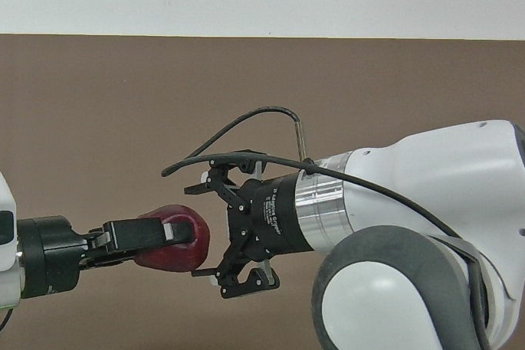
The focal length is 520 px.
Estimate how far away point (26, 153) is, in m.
0.896
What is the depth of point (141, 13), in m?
0.937
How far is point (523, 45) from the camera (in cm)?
93.5
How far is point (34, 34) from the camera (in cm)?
92.7
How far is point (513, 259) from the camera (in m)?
0.363
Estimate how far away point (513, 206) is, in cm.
34.8
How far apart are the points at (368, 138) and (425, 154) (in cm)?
55.1
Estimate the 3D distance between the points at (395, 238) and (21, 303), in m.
0.689
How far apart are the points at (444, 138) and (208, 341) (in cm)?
56.3
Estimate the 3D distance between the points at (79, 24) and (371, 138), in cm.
55.3
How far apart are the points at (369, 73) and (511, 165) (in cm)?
63.8
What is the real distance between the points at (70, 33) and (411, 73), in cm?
60.8
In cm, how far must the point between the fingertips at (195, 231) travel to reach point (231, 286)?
8.7
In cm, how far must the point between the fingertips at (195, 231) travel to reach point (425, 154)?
28.4
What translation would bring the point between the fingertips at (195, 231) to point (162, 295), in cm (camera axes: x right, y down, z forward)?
-6.0, 10.1, 26.2
